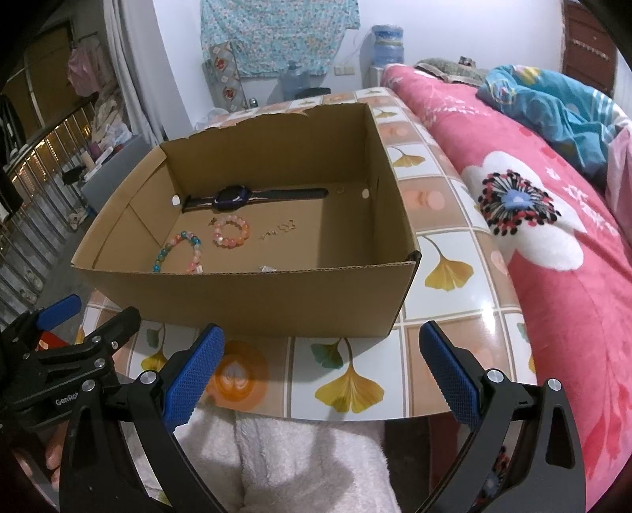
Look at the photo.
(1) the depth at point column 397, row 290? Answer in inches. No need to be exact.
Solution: approximately 5 in
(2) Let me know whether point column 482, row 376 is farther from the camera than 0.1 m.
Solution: nope
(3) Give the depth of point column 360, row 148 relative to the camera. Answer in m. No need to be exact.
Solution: approximately 0.28 m
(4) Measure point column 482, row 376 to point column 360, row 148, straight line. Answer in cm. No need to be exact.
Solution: approximately 28 cm
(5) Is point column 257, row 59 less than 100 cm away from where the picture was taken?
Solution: nope
